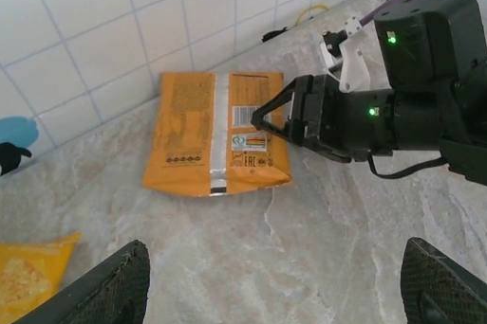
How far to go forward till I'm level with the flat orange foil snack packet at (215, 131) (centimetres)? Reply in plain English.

Only counting the approach direction, the flat orange foil snack packet at (215, 131) is forward of the fingertip plane by 29.9 centimetres.

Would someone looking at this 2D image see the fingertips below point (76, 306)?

No.

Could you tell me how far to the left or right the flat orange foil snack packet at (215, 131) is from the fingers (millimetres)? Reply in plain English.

To line the gripper up with the flat orange foil snack packet at (215, 131), it needs to move 63 millimetres to the left.

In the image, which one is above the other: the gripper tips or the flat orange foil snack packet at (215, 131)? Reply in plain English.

The flat orange foil snack packet at (215, 131) appears above the gripper tips in the image.

